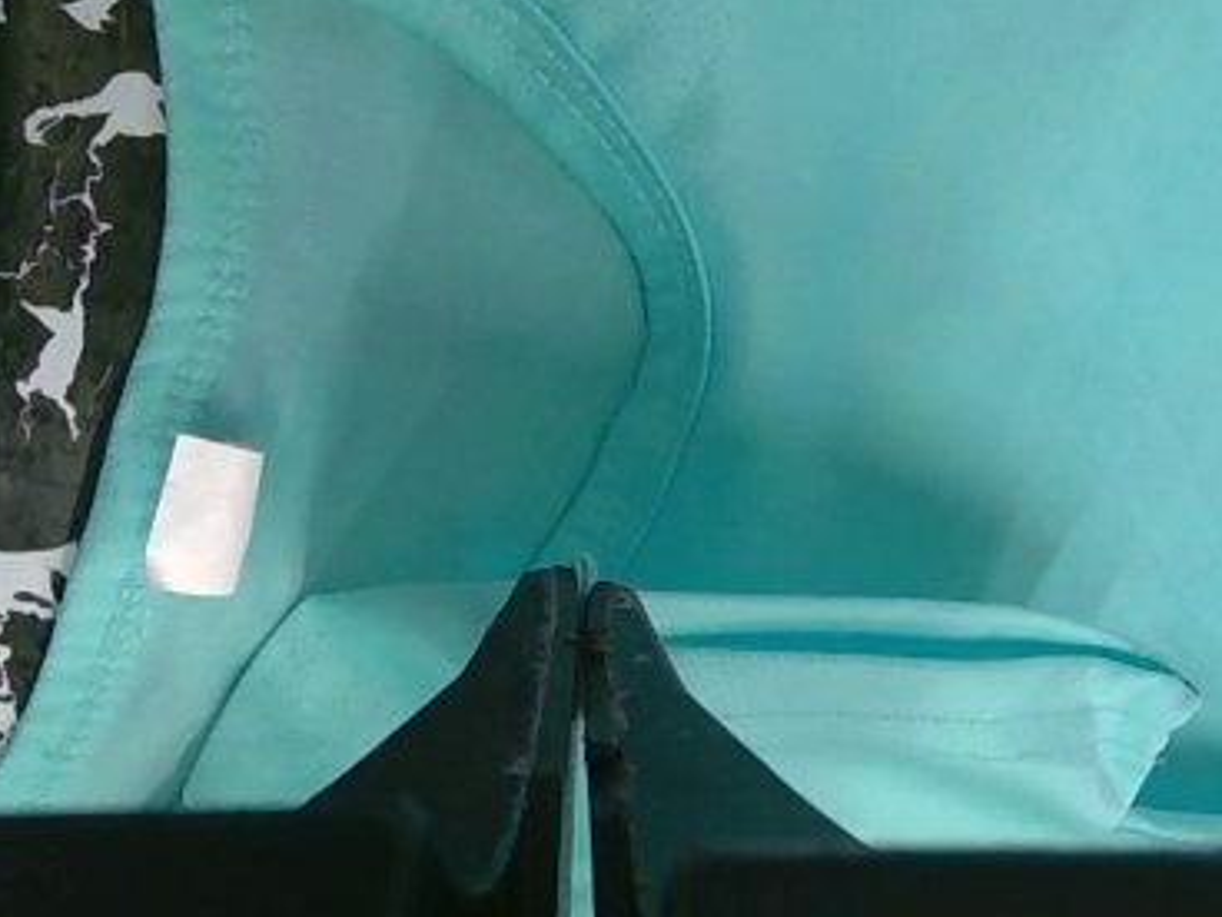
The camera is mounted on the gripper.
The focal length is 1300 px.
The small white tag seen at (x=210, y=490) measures 15 mm across.
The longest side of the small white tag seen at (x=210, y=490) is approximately 26 mm.
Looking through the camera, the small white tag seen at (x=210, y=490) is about 208 mm away.
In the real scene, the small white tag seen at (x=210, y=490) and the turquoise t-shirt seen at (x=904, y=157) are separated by 132 mm, point to point.
